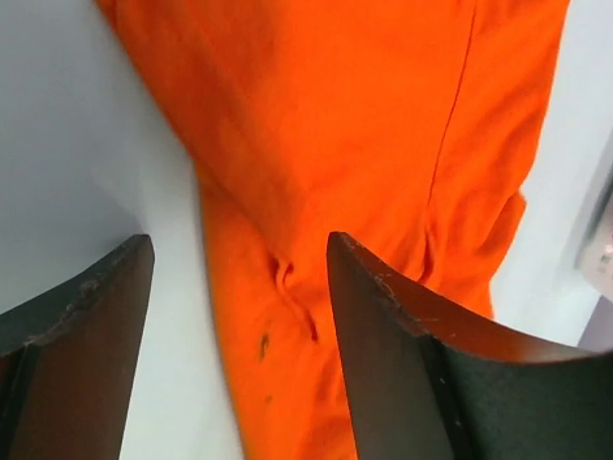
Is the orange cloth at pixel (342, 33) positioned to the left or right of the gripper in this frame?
Should be right.
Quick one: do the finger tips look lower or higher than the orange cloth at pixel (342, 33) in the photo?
The finger tips are lower in the photo.
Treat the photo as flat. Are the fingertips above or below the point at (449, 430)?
In the photo, the fingertips are above the point at (449, 430).
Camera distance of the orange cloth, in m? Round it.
Around 0.17 m.
